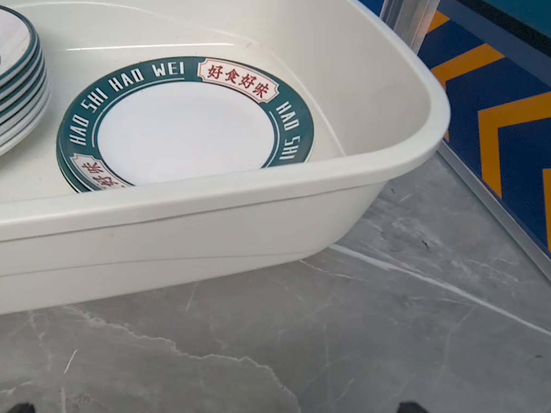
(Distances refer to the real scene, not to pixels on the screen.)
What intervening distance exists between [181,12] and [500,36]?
298 millimetres

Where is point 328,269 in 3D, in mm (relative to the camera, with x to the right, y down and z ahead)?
(30, 36, 231)

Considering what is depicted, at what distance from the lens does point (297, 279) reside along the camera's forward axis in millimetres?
222

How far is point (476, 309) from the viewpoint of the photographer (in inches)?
9.07

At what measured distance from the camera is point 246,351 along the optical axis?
0.614 feet

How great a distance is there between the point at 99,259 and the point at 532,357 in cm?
22.5

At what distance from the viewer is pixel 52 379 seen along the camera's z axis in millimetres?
158

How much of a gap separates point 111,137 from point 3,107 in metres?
0.071

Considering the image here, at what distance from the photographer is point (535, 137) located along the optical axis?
1.130 ft

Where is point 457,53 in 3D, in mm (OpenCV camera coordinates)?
(180, -146, 413)

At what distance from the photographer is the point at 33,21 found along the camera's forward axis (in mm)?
328

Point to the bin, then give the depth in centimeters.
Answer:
(101, 237), 12.9 centimeters

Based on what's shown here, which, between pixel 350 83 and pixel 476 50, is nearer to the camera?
pixel 350 83

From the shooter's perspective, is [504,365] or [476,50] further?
[476,50]

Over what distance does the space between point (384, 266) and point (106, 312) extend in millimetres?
168

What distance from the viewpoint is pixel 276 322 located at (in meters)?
0.201

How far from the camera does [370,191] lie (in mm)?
178

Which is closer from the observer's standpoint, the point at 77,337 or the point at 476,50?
the point at 77,337
